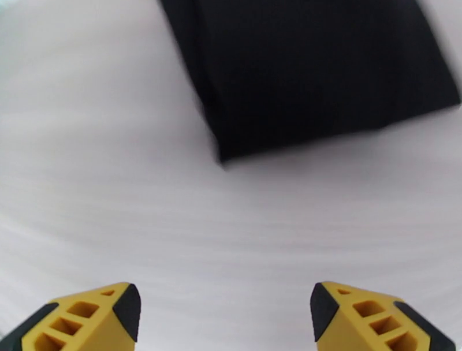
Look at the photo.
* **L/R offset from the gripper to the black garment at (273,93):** Right by 0.026 m.
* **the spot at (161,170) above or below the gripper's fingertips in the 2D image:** Above.
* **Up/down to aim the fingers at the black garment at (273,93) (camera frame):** Up.
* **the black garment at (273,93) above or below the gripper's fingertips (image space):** Above.
